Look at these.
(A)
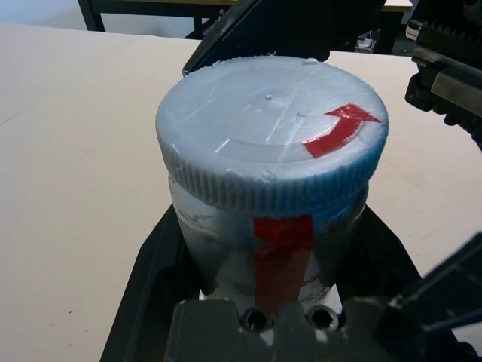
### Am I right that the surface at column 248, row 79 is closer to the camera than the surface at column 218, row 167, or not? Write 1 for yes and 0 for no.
0

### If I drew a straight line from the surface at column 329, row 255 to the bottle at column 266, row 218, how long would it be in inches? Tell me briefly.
Looks like 1.1in.

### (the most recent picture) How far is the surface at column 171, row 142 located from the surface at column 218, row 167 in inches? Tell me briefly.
Somewhere around 0.5in.

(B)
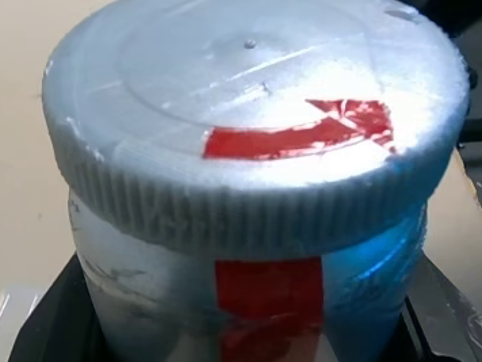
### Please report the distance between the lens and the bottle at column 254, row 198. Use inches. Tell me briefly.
The depth is 2.1in.

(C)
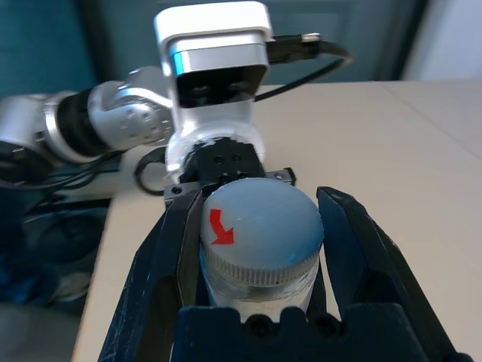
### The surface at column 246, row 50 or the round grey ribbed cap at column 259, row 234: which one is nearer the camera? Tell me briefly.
The round grey ribbed cap at column 259, row 234 is closer to the camera.

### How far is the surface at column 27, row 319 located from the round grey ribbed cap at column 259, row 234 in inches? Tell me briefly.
Approximately 19.2in.

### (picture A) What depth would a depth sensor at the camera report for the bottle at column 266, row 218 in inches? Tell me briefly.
Close to 2.6in.

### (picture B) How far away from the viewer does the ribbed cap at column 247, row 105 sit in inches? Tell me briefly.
Estimated at 2.5in.

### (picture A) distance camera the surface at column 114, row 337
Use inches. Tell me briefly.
The camera is 2.6in from the surface at column 114, row 337.

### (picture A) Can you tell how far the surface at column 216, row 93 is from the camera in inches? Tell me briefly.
Estimated at 3.1in.

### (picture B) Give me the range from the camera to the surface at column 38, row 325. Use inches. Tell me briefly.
Close to 3.3in.

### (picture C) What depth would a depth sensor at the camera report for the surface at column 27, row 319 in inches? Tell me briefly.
It's about 17.0in away.

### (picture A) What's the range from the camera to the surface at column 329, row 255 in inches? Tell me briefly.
The surface at column 329, row 255 sits about 3.2in away.

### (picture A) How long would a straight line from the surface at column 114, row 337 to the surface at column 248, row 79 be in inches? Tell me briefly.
About 2.9in, straight-line.

